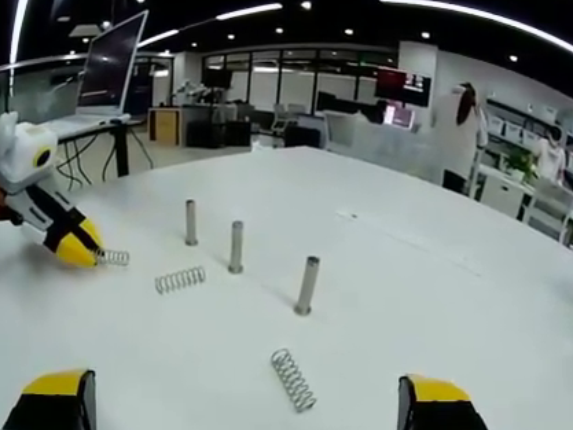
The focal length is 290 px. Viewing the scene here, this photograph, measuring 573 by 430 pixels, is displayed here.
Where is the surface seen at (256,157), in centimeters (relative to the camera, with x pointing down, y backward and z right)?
(-18.3, -90.5, -9.1)

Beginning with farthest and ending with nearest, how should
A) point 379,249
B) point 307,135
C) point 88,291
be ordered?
point 307,135 → point 379,249 → point 88,291

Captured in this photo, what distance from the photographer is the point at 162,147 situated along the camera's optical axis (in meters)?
4.606

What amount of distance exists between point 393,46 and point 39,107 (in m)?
7.317

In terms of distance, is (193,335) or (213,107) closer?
(193,335)

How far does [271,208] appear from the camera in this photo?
51.2 centimetres

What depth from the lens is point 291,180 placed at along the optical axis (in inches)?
27.27

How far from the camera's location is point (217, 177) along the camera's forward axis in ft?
2.134

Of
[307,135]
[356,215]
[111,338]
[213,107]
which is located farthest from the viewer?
[213,107]

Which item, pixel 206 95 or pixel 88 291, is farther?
pixel 206 95

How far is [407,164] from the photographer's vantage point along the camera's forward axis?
126.3cm

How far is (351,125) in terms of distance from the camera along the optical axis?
245.7cm

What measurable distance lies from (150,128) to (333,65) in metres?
3.953

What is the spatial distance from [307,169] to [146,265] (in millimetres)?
595

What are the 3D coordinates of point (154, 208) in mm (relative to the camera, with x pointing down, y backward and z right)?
(-16, -457, -221)

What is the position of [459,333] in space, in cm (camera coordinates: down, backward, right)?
(11.9, -26.0, 19.5)

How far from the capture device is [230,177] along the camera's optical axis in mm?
660

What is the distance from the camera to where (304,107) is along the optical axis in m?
6.045

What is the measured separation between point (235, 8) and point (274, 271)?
5.645 meters

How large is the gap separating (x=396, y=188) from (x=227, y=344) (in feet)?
2.265

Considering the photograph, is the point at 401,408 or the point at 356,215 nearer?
the point at 401,408

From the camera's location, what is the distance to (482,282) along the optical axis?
367 mm

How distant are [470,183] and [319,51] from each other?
477.2 cm
